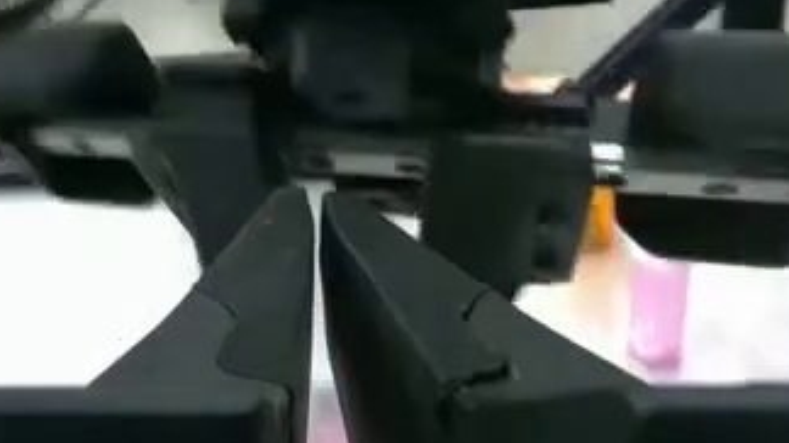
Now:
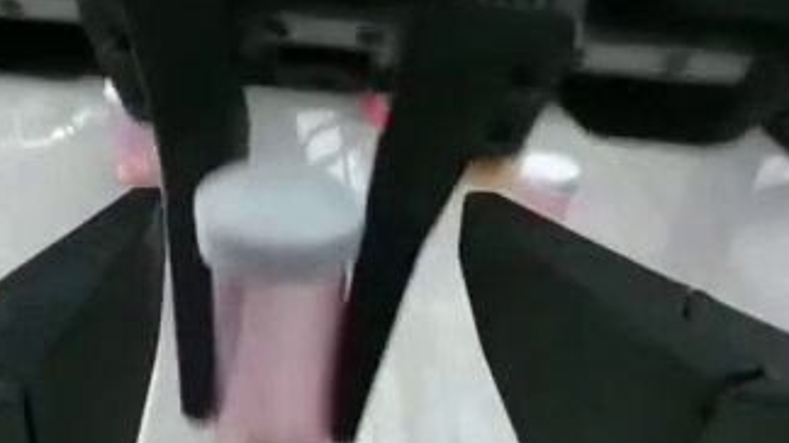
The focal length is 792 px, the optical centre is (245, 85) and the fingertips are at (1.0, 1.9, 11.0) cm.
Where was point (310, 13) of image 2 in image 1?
[349, 147]
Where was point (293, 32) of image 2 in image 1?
[336, 164]
